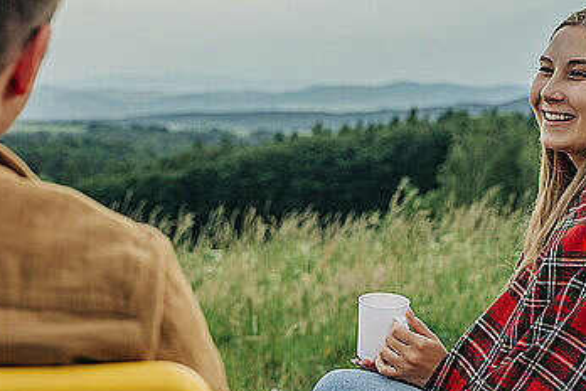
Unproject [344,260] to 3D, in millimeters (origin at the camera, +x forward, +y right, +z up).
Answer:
(4612, 244, -308)

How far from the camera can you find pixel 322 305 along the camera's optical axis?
13.1 ft

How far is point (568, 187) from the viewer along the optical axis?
204cm

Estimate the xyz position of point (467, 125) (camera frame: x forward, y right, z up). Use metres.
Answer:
(10.90, 1.97, 0.79)

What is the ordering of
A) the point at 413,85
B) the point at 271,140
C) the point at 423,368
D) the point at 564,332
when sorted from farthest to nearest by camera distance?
the point at 413,85
the point at 271,140
the point at 423,368
the point at 564,332

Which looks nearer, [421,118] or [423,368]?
[423,368]

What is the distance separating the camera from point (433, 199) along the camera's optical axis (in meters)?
9.42

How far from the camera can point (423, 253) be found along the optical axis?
4.70m

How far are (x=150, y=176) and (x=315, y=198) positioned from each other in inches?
76.5

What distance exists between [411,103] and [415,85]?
130 cm

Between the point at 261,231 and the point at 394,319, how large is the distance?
3042 mm

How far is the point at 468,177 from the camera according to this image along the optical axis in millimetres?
10206

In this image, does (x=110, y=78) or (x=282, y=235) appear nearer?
(x=282, y=235)

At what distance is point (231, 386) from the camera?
3.69 metres

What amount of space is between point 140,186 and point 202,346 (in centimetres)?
962

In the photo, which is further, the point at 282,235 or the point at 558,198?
the point at 282,235

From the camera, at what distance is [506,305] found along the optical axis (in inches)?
78.1

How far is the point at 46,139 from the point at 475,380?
803 cm

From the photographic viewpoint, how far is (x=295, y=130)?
1179cm

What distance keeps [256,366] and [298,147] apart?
7.66 metres

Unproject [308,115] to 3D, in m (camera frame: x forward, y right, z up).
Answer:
(12.24, 0.20, 1.01)

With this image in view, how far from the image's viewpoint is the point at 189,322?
38.5 inches

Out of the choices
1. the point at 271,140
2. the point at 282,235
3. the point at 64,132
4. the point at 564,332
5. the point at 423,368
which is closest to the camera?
the point at 564,332
